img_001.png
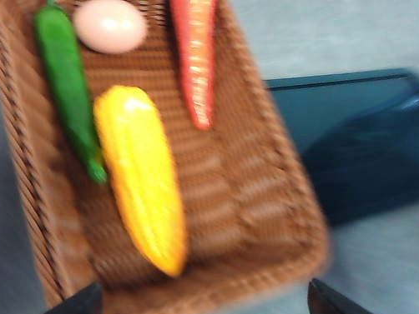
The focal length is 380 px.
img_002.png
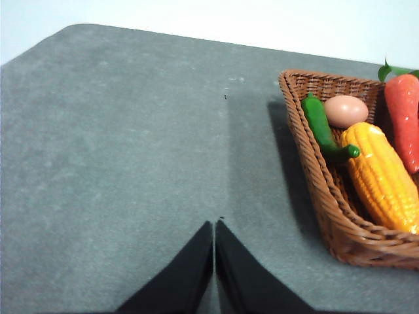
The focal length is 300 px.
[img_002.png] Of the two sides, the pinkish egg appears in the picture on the right.
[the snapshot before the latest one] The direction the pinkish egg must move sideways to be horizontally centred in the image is right.
